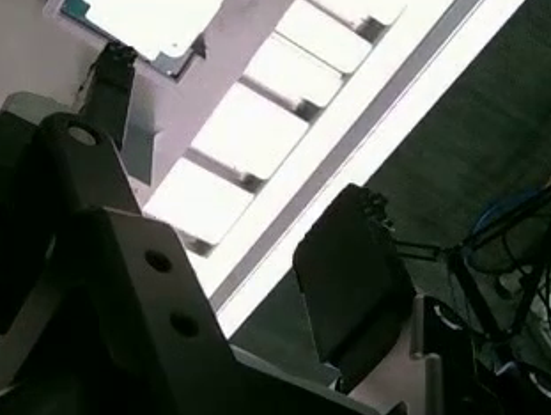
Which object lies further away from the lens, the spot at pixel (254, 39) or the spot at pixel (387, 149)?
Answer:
spot at pixel (387, 149)
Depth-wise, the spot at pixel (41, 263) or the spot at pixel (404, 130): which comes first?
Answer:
spot at pixel (41, 263)
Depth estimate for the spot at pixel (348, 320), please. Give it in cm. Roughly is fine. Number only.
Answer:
13
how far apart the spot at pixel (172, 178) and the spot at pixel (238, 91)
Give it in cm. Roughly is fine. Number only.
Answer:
5
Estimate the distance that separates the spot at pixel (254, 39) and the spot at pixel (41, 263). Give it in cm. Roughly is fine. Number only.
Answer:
18
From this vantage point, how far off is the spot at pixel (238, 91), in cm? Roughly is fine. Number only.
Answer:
28
